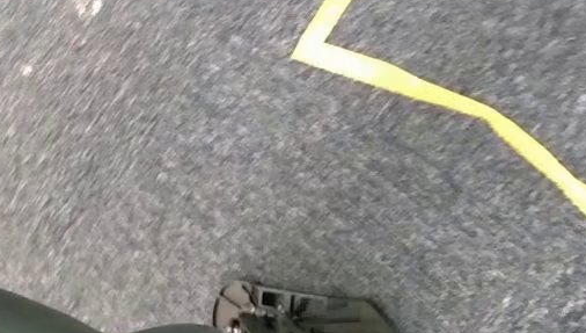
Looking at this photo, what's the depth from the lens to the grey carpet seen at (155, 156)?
51.9 centimetres.
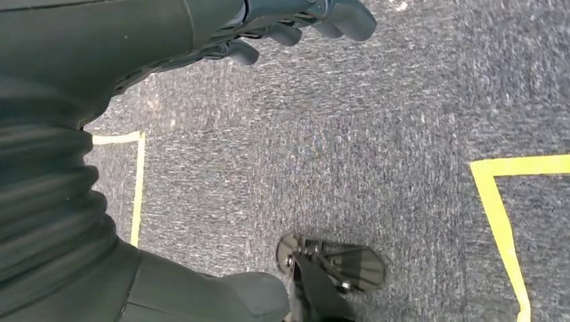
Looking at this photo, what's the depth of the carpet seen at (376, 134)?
42.3 centimetres.
